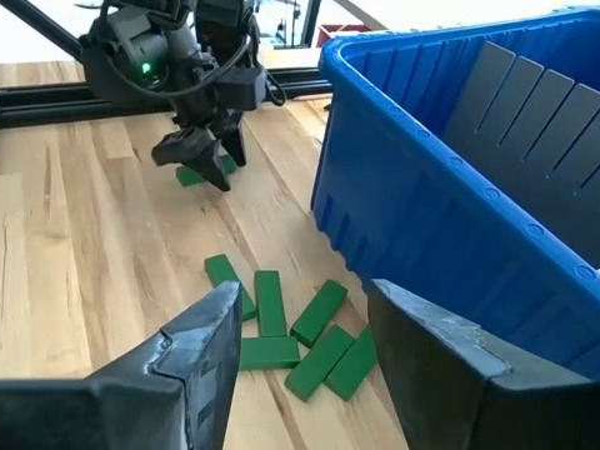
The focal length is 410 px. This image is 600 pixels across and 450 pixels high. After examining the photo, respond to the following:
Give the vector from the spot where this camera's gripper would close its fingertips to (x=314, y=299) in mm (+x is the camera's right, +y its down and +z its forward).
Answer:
(11, 55, 296)

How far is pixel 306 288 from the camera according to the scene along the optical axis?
424mm

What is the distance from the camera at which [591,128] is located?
418mm

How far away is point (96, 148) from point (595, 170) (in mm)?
573

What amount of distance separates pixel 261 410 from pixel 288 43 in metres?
2.728

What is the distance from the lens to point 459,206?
0.279 meters

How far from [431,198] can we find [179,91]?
0.868 ft

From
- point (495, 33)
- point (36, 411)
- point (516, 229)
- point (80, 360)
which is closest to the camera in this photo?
point (36, 411)

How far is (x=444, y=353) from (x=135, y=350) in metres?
0.052

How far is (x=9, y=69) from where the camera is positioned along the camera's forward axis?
0.599m

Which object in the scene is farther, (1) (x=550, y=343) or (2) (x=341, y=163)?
(2) (x=341, y=163)

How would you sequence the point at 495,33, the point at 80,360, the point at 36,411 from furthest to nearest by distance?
the point at 495,33, the point at 80,360, the point at 36,411

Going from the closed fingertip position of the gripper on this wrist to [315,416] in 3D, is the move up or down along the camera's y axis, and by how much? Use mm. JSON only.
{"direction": "down", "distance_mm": 140}

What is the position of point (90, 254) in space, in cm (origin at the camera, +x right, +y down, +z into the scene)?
(-21.5, 3.0, 39.6)

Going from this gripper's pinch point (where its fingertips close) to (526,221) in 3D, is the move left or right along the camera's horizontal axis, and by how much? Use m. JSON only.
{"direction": "right", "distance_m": 0.124}

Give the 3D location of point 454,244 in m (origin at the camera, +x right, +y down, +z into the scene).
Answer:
(0.109, 0.014, 0.294)

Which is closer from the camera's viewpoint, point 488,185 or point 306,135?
point 488,185

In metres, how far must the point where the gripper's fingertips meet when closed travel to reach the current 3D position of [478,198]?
0.179

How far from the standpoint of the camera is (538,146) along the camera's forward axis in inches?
18.23

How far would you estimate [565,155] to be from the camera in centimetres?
44.4

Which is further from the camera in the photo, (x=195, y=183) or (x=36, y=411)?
(x=195, y=183)

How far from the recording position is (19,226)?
15.78 inches

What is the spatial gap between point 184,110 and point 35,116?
0.240m

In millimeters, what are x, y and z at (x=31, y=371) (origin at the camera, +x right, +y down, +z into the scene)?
(-217, 119, 307)

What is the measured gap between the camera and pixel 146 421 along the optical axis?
44mm

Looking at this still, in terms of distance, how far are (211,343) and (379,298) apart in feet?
0.144

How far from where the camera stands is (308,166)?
569mm
